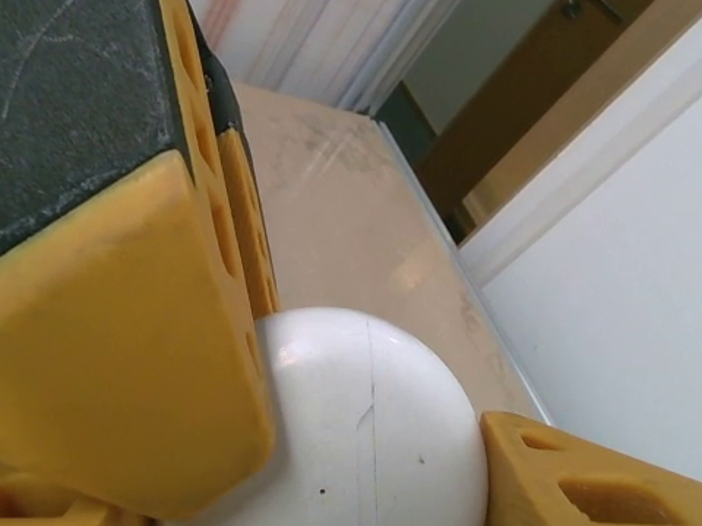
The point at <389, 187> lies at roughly 70.3 cm from the camera.
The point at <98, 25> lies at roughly 6.2 cm from the camera.
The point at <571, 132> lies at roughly 67.6 cm from the camera.
